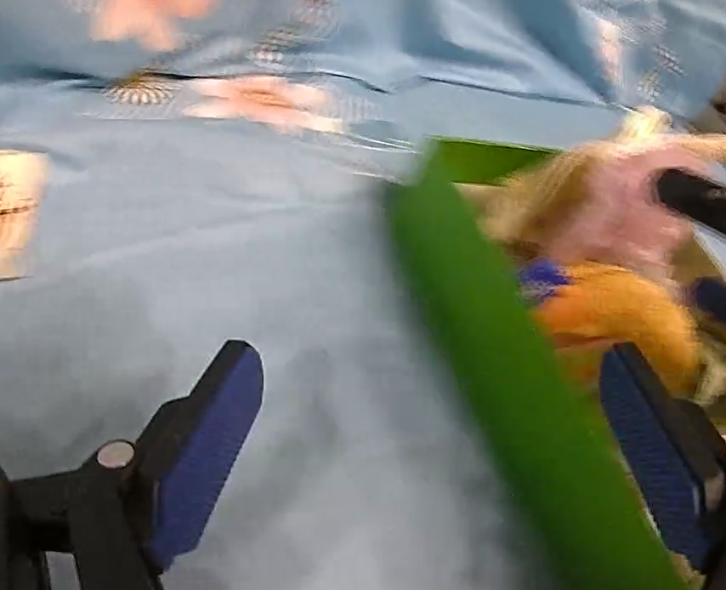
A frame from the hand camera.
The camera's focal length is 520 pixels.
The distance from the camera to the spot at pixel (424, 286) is 291 millimeters.
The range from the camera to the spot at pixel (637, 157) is 245 millimeters.
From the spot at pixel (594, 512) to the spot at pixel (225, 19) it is 374 millimeters.
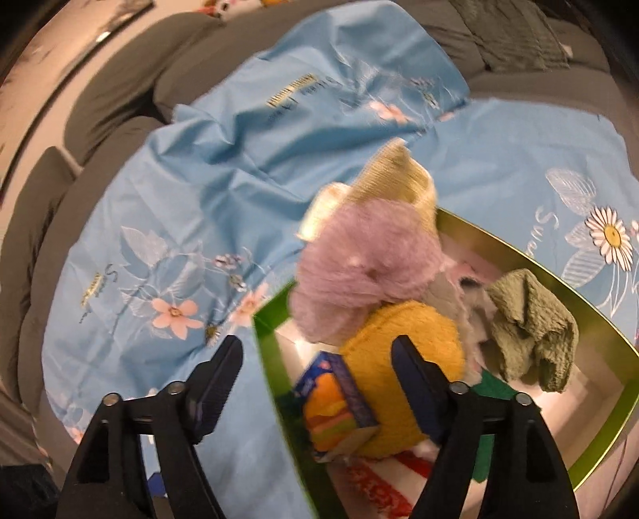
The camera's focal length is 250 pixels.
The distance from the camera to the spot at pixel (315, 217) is 171 millimeters.
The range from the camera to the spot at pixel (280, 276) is 401 millimeters.
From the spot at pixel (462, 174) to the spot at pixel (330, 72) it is 298 millimeters.
